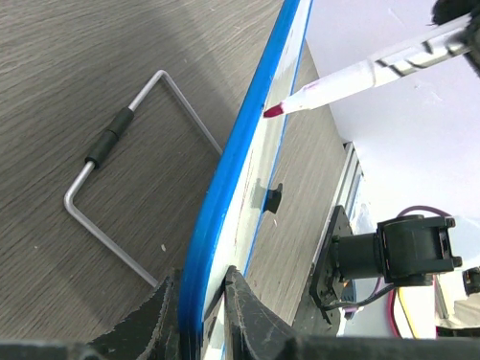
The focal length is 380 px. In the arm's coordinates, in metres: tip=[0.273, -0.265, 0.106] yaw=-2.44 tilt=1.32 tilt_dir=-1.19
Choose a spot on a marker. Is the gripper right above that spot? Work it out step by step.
Marker: at (419, 53)
Where the gripper would land: (69, 296)
Gap right in the picture ≈ -0.004 m
Gap up in the picture ≈ 0.057 m
Picture right, in the arm's axes = (cos(yaw), sin(yaw)) = (cos(-2.44), sin(-2.44)) = (-0.764, -0.645)
Picture up, in the arm's axes = (-sin(yaw), cos(yaw)) = (0.645, -0.764)
Move = gap right × picture right + gap up × picture up = -0.004 × (-0.764, -0.645) + 0.057 × (0.645, -0.764) = (0.040, -0.041) m
Target = tip + move = (0.273, -0.265) + (0.040, -0.041) = (0.313, -0.306) m
Length of the move = √(0.040² + (-0.041)²) = 0.057 m
Lined up (within 0.02 m)? 0.057 ≥ 0.02, so no
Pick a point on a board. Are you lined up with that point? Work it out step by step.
Board: at (239, 174)
Where the gripper would land: (69, 296)
Gap right in the picture ≈ -0.034 m (as if seen from straight overhead; perspective puts the point's pixel right of the landing spot)
Gap up in the picture ≈ 0.020 m
Picture right, in the arm's axes = (cos(yaw), sin(yaw)) = (cos(-2.44), sin(-2.44)) = (-0.764, -0.645)
Picture up, in the arm's axes = (-sin(yaw), cos(yaw)) = (0.645, -0.764)
Move = gap right × picture right + gap up × picture up = -0.034 × (-0.764, -0.645) + 0.020 × (0.645, -0.764) = (0.039, 0.007) m
Target = tip + move = (0.273, -0.265) + (0.039, 0.007) = (0.312, -0.258) m
Length of the move = √(0.039² + 0.007²) = 0.040 m
Lined up (within 0.02 m)? 0.040 ≥ 0.02, so no
